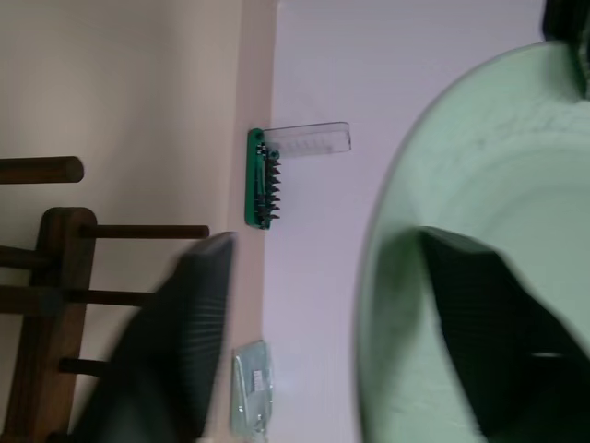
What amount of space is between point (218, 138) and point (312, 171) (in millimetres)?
248

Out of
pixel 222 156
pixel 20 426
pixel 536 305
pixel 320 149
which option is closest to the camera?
pixel 536 305

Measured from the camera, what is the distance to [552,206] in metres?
0.137

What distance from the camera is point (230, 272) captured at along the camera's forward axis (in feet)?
0.325

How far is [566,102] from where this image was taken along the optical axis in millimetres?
125

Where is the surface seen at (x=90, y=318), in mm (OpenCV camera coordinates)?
(-132, 64, 238)

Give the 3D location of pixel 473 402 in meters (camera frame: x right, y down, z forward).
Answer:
(0.038, 0.038, 0.075)

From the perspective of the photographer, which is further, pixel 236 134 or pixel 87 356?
pixel 236 134

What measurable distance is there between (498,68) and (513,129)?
0.023 meters

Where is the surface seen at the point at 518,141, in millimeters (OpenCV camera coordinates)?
(79, -28, 126)

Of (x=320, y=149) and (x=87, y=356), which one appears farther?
(x=320, y=149)

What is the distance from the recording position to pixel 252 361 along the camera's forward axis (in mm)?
560

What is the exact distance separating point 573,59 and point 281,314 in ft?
1.908

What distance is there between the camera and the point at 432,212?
108 millimetres

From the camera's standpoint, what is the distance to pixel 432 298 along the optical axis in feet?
0.288

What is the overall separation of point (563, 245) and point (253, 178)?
0.463 meters

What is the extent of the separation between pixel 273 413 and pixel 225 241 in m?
0.615

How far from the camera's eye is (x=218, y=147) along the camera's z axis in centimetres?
46.3

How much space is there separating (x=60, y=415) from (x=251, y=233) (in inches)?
16.68

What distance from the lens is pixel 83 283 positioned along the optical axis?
213mm

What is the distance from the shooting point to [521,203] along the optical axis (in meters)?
0.133

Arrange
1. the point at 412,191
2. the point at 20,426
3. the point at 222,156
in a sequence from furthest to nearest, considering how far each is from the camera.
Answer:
the point at 222,156, the point at 20,426, the point at 412,191

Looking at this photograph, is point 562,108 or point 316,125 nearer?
point 562,108
